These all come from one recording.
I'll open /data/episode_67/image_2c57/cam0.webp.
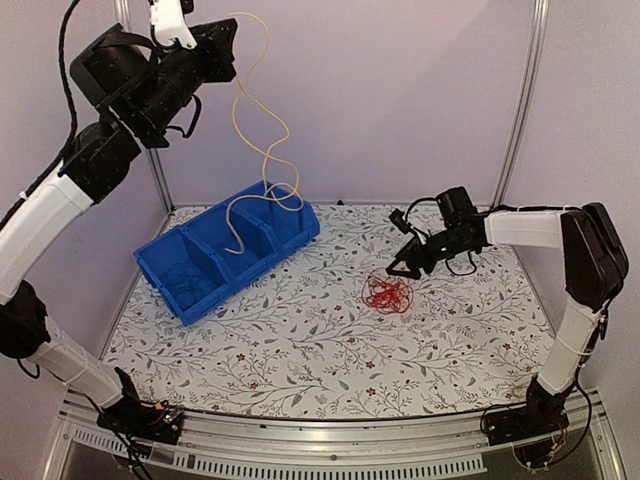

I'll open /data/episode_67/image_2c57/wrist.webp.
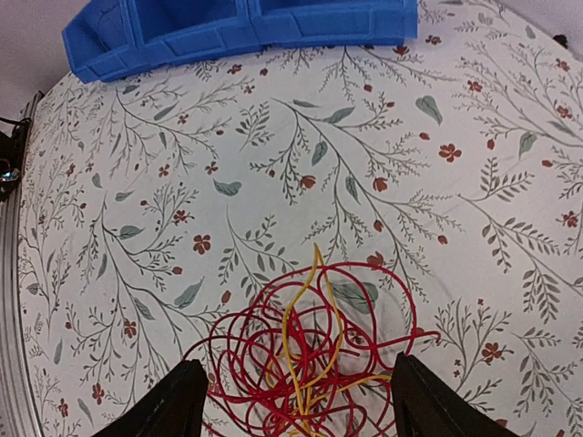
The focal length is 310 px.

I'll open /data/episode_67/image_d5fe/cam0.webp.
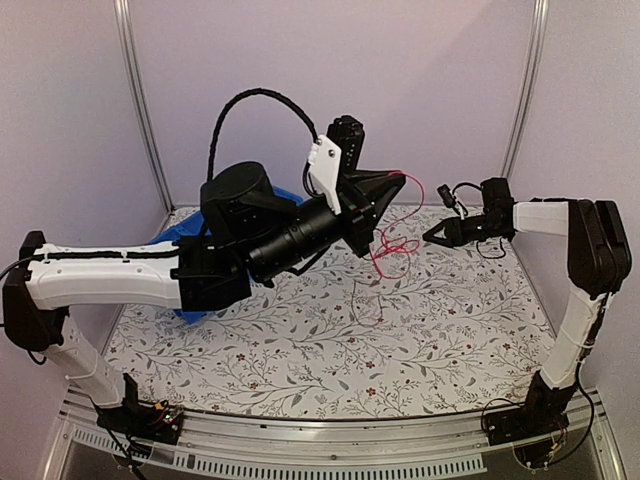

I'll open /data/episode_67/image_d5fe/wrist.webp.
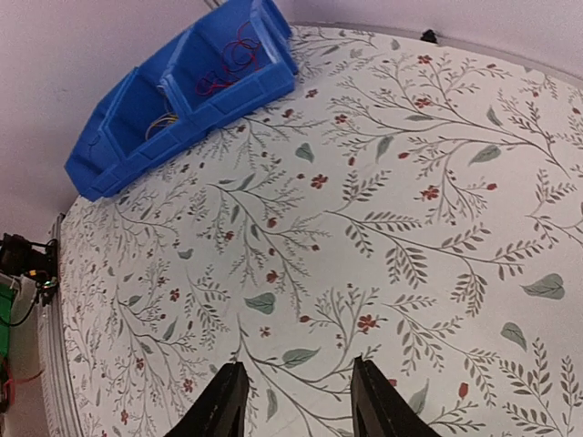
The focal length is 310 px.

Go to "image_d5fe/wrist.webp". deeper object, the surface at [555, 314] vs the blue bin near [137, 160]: the blue bin near [137, 160]
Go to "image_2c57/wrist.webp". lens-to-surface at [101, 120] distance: 35.3 cm
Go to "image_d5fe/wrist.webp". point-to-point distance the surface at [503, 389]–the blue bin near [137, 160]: 52.8 cm
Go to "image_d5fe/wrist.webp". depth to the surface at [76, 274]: 49.2 cm
